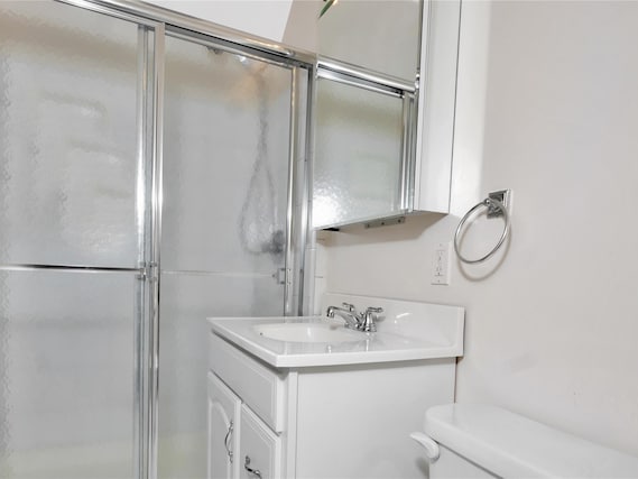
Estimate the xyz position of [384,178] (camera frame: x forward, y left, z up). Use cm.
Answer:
(134, -21, 20)

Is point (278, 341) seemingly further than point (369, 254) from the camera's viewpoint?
No

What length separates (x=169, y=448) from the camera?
157 cm

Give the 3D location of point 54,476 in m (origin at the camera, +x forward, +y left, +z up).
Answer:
(1.42, 0.92, -0.82)

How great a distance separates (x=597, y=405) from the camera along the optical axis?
0.78m

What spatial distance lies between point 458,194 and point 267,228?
0.86m

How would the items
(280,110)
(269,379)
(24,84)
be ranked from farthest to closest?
(280,110) > (24,84) > (269,379)

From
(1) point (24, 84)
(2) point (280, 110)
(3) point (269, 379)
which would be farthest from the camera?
(2) point (280, 110)

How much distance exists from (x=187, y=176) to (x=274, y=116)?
1.51 ft

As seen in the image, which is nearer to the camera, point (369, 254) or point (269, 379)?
point (269, 379)

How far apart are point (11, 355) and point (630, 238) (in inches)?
68.2

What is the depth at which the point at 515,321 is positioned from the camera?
36.9 inches

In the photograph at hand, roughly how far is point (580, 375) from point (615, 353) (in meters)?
0.08

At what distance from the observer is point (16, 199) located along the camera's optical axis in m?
1.35

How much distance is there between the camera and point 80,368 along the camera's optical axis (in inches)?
56.8

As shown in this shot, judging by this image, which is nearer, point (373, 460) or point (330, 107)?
point (373, 460)

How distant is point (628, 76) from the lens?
765 mm

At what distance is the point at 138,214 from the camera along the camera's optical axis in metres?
1.50

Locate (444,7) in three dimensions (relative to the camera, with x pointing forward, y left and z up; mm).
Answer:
(1146, -348, 644)

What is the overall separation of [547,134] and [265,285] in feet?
3.89

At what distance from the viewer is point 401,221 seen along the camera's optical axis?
131cm

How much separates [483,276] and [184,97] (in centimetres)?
126

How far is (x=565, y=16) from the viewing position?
879mm
